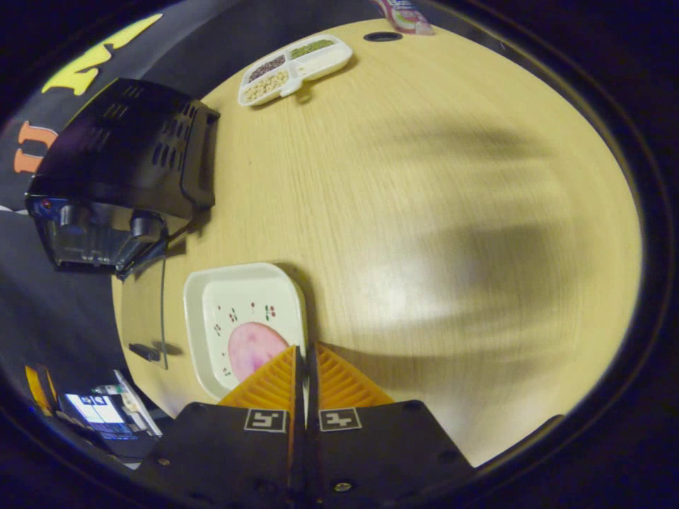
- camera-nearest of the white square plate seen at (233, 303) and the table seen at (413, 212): The table.
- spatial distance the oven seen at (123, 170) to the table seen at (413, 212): 22 cm.
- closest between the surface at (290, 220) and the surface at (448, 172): The surface at (448, 172).
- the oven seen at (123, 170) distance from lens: 11 cm.
